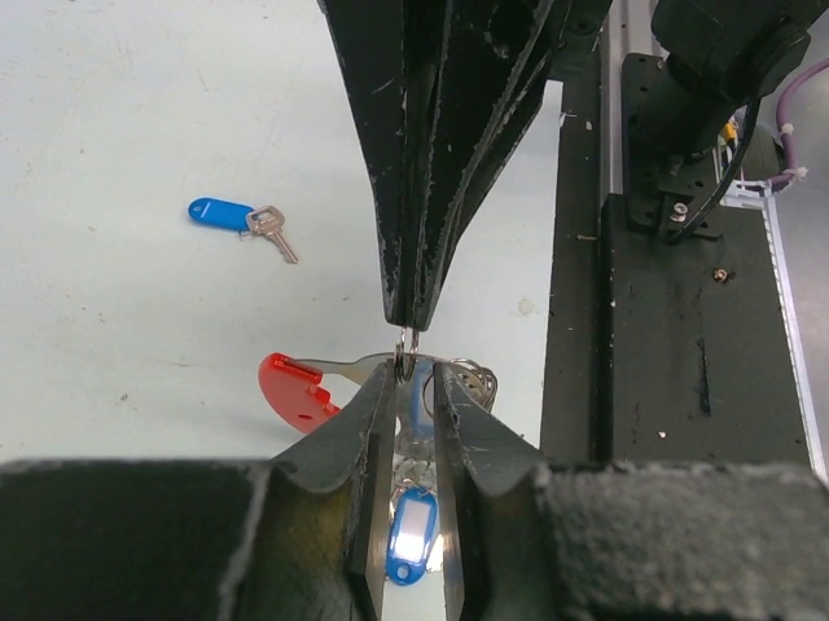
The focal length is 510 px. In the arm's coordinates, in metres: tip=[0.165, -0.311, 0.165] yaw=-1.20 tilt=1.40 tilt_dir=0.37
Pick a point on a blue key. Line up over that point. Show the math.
Blue key: pixel (211, 212)
Spot straight below the gripper: (405, 480)
Gap right in the picture ≈ -0.139 m
Gap up in the picture ≈ 0.178 m
Picture right, in the arm's axes = (cos(yaw), sin(yaw)) = (cos(-1.20), sin(-1.20)) = (0.362, -0.932)
Picture up, in the arm's axes = (-sin(yaw), cos(yaw)) = (0.932, 0.362)
Move = gap right · picture right + gap up · picture up = -0.139 · (0.362, -0.932) + 0.178 · (0.932, 0.362) = (0.116, 0.194) m
Goal = tip + move = (0.165, -0.311) + (0.116, 0.194) = (0.281, -0.117) m
Distance to move = √(0.116² + 0.194²) = 0.226 m
Lined up already (within 0.02 m)? 0.226 ≥ 0.02, so no
